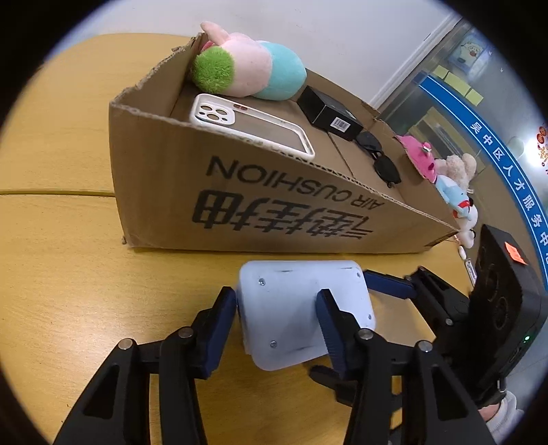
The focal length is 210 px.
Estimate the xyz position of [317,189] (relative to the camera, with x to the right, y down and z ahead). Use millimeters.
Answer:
(19, -21, 92)

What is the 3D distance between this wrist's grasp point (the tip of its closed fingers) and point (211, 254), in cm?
4.9

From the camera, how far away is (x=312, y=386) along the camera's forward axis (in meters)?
0.118

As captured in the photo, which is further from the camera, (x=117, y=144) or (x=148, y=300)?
(x=148, y=300)

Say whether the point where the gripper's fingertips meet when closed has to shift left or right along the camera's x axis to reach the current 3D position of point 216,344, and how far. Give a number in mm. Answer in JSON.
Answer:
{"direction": "left", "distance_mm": 24}

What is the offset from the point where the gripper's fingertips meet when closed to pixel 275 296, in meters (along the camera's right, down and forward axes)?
(0.000, -0.002, -0.017)

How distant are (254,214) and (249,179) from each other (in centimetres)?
2.6

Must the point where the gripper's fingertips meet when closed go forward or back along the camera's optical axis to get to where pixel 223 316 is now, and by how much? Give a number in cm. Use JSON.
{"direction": "back", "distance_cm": 4.0}

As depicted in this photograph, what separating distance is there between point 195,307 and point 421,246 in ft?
0.945

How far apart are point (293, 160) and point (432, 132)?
1089 millimetres

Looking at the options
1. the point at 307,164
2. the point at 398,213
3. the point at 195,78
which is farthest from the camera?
the point at 195,78

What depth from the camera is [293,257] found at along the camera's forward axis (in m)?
0.167

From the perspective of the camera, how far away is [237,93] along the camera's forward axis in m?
0.231

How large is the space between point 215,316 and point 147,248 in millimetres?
67

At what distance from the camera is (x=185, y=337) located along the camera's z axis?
0.070 metres

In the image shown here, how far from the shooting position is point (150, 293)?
10.4 centimetres

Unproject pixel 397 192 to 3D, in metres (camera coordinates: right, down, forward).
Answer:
(0.252, -0.091, 0.376)

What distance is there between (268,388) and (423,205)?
0.401 m

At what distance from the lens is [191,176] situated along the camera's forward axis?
2.80 inches

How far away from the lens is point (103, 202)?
0.110 m

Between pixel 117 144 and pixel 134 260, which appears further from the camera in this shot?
pixel 134 260

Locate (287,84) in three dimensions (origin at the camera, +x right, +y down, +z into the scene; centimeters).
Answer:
(1.7, -22.6, 25.2)

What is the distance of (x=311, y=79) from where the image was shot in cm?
33.0

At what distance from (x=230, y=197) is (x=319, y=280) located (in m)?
0.080

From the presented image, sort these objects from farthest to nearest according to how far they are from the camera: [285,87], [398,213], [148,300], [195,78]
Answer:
[285,87] → [195,78] → [398,213] → [148,300]

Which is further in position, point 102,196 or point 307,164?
point 102,196

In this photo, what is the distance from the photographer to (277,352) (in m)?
0.098
